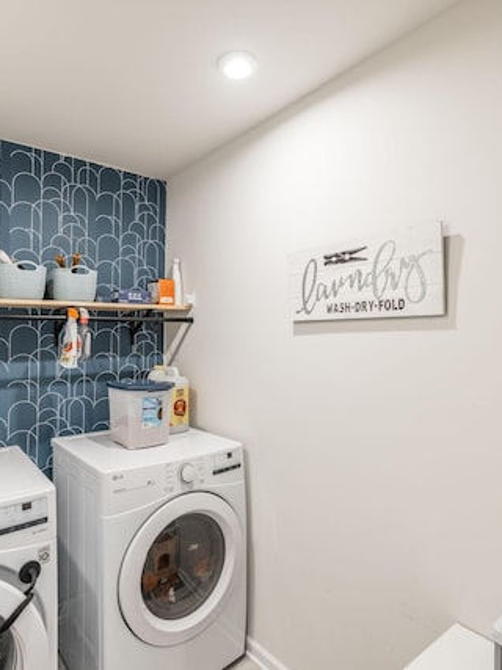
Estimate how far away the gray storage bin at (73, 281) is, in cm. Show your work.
Edge pixels: (48, 283), (97, 283)
Physical span ≈ 23.1 cm
Span in the image = 97 - 48 = 49 px
Focal length ≈ 440 px
Depth = focal length · physical span / span in the image = 440 · 23.1 / 49 = 207.4 cm
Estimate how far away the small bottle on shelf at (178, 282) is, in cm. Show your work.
Edge pixels: (176, 257), (178, 306)
Physical span ≈ 27.4 cm
Span in the image = √((178 - 176)² + (306 - 257)²) = 49 px
Depth = focal length · physical span / span in the image = 440 · 27.4 / 49 = 246.0 cm
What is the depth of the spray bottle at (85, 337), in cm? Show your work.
Edge pixels: (84, 308), (87, 359)
Physical span ≈ 24.6 cm
Span in the image = √((87 - 84)² + (359 - 308)²) = 51 px
Depth = focal length · physical span / span in the image = 440 · 24.6 / 51 = 212.2 cm
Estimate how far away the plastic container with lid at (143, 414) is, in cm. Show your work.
Edge pixels: (139, 379), (139, 449)
Physical span ≈ 31.6 cm
Span in the image = 449 - 379 = 70 px
Depth = focal length · physical span / span in the image = 440 · 31.6 / 70 = 198.6 cm
